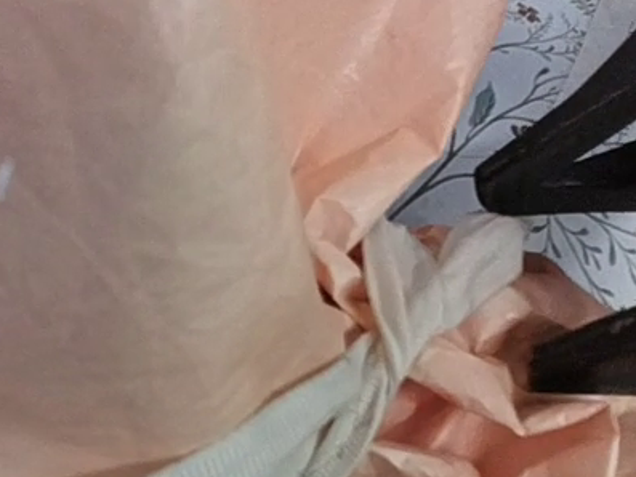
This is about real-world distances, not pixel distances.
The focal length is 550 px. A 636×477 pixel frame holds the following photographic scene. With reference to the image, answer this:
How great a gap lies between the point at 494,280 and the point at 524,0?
0.20 meters

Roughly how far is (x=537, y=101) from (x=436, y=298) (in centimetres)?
15.6

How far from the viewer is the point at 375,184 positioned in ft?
0.32

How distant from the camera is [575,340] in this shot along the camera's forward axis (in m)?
0.10

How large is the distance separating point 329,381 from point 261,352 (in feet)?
0.04

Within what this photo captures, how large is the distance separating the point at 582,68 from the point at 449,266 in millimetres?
194

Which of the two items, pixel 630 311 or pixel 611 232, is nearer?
pixel 630 311

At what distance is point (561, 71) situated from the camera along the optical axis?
0.769 ft

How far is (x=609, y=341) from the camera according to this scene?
9.4 centimetres

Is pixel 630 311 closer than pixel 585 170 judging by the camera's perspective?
Yes

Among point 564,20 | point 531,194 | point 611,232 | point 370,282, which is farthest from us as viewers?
point 564,20

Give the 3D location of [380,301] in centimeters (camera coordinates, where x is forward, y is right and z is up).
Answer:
(9.1, 1.1, -1.0)

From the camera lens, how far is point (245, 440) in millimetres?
68

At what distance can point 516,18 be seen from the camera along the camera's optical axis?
0.24 metres

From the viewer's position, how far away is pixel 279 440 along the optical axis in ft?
0.24

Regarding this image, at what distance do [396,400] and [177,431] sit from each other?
0.04 m

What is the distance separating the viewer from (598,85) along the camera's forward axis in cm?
11.5

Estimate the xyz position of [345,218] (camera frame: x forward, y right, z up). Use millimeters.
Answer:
(95, 5, 3)

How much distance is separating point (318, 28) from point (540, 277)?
0.250 feet

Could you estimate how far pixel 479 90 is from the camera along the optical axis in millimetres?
209

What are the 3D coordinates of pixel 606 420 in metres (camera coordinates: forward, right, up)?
(0.086, 0.053, -0.031)

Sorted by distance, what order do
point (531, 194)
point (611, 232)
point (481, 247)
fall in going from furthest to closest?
point (611, 232)
point (531, 194)
point (481, 247)
